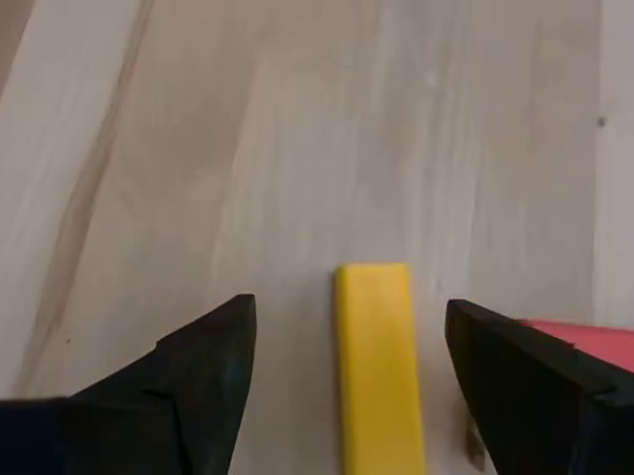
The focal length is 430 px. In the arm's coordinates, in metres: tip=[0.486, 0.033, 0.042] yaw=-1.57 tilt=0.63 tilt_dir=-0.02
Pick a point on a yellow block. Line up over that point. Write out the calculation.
Yellow block: at (378, 362)
Going straight down, the gripper lands at: (342, 322)
Error right in the picture ≈ 0.011 m
Error up in the picture ≈ -0.012 m
Picture right, in the arm's axes = (cos(yaw), sin(yaw)) = (cos(-1.57), sin(-1.57)) = (0.001, -1.000)
Picture up, in the arm's axes = (-sin(yaw), cos(yaw)) = (1.000, 0.001)
Move = error right × picture right + error up × picture up = 0.011 × (0.001, -1.000) + (-0.012) × (1.000, 0.001) = (-0.012, -0.011) m
New position = tip + move = (0.486, 0.033) + (-0.012, -0.011) = (0.474, 0.022) m
Distance to move = √((-0.012)² + (-0.011)²) = 0.016 m
Lined up already (within 0.02 m)? 0.016 < 0.02, so yes
